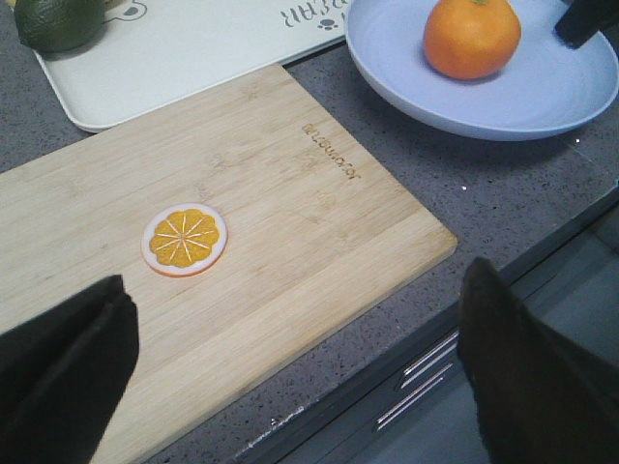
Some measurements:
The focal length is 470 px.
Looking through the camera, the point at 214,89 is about 0.42 m away.
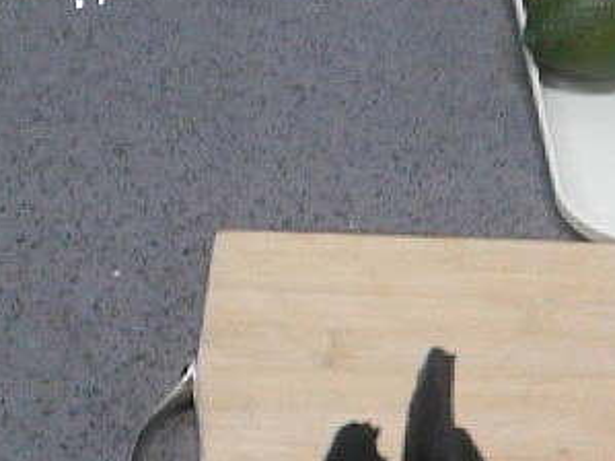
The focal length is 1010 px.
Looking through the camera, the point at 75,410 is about 0.36 m away.
